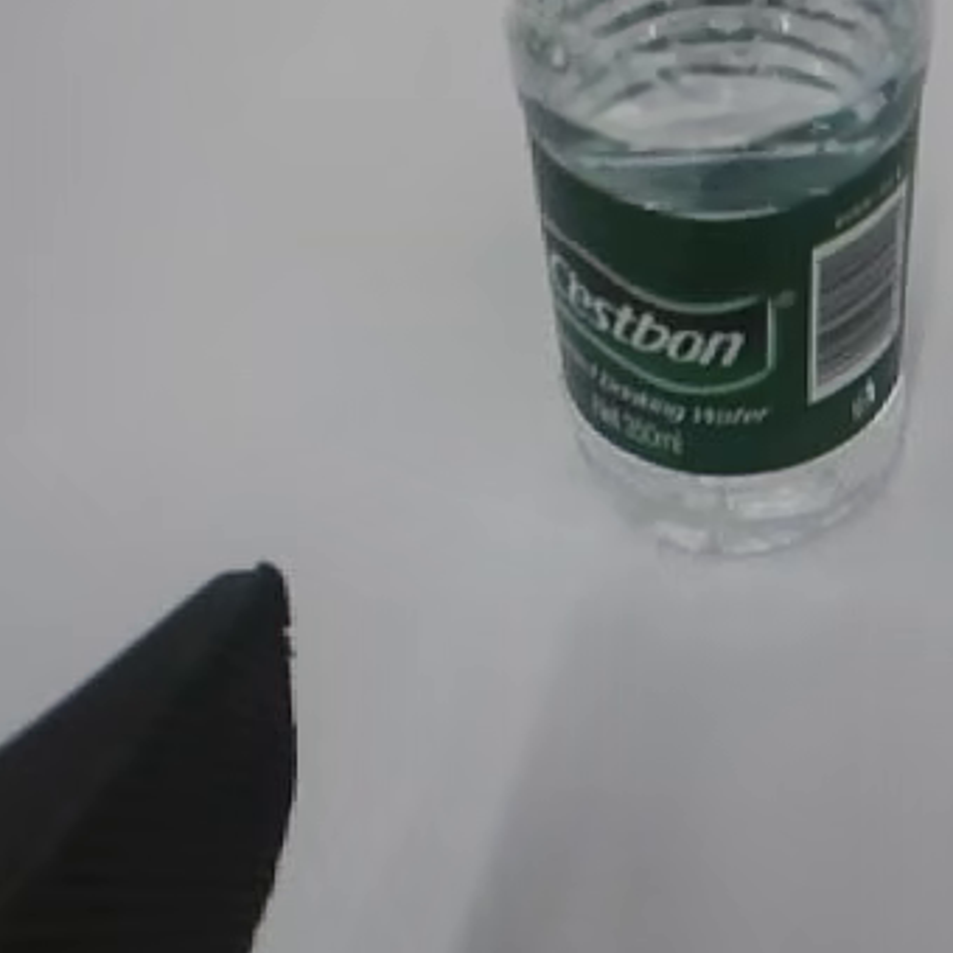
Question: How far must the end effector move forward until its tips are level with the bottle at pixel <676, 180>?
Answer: ~7.0 cm

